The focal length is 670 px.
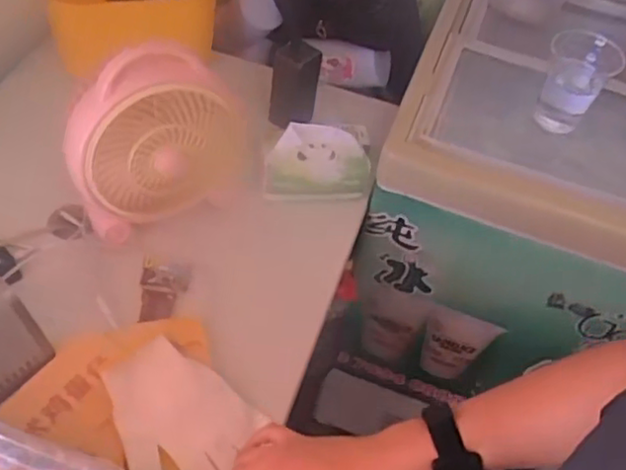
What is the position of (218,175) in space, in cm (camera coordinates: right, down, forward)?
(-12.1, -7.7, 86.1)

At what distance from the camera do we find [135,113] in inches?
28.64

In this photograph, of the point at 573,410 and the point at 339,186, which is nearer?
the point at 573,410

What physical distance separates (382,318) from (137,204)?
1.582 feet

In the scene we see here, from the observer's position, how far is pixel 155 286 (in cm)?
81.5

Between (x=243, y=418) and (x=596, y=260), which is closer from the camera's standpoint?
(x=243, y=418)

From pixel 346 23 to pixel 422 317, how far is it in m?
0.493

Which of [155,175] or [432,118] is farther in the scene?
[432,118]

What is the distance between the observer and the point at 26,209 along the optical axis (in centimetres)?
119.3

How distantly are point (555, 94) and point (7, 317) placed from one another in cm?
73.1

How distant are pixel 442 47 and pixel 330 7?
0.665 feet

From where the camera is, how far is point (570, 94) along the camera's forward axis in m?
0.892

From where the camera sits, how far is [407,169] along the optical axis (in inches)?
33.57

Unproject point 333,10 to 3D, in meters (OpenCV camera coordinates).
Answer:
(0.032, -0.363, 1.094)

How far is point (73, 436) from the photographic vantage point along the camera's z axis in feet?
2.221

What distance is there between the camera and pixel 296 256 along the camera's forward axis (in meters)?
0.982

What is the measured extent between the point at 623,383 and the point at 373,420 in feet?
3.449

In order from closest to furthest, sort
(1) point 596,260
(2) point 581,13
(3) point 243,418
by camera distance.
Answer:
(3) point 243,418 → (1) point 596,260 → (2) point 581,13

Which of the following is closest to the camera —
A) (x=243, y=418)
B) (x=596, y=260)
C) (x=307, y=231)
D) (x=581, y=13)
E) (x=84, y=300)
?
(x=243, y=418)

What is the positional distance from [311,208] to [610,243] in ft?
1.267

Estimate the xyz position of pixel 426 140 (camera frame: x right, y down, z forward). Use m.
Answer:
(0.146, -0.122, 0.877)

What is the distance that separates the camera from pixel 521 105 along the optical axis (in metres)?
0.949

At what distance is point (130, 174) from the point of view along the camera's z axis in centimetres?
77.7
